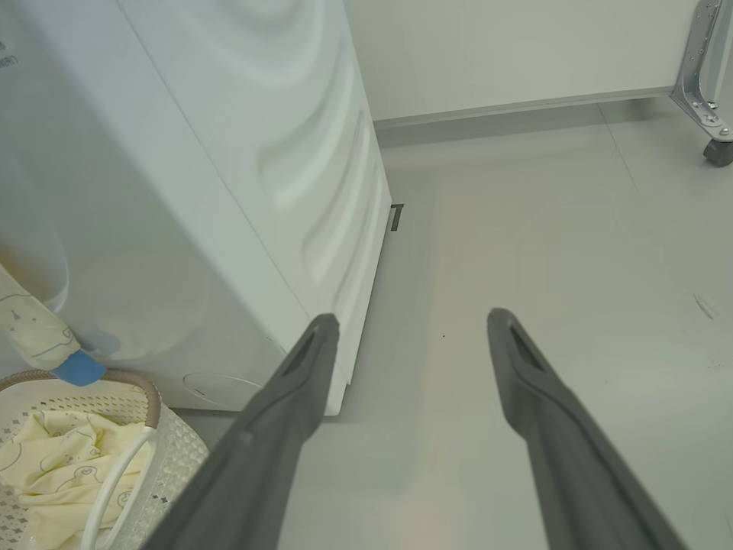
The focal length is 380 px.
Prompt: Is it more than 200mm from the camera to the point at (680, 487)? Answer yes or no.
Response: Yes

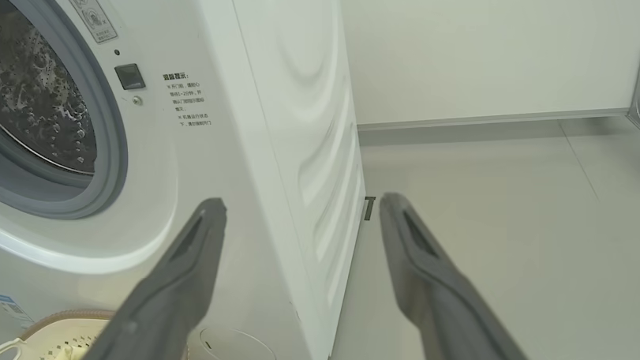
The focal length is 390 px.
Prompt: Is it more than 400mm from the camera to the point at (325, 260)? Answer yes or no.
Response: Yes

